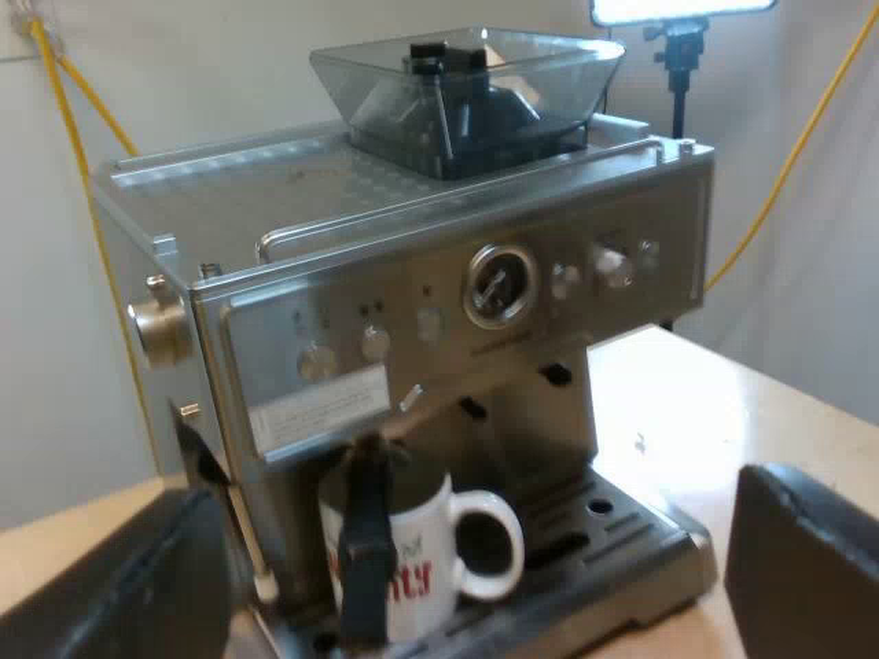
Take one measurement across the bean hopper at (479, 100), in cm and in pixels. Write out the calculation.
Actual size ≈ 16.9 cm
Endpoints: (343, 121), (611, 81)
Apparent size = sqrt((611 - 343)^2 + (121 - 81)^2) = 271 px
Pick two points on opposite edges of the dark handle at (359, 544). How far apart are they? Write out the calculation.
Actual size ≈ 2.5 cm
Endpoints: (338, 544), (393, 544)
Apparent size = 393 - 338 = 55 px
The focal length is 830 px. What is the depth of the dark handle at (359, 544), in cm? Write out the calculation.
Distance = focal length * actual size / apparent size = 830 * 2.5 / 55 = 37.7 cm
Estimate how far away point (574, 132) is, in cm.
48.9
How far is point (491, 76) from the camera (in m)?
0.440
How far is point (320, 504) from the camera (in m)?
0.493
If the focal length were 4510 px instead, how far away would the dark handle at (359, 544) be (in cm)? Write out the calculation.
Distance = focal length * actual size / apparent size = 4510 * 2.5 / 55 = 205.0 cm
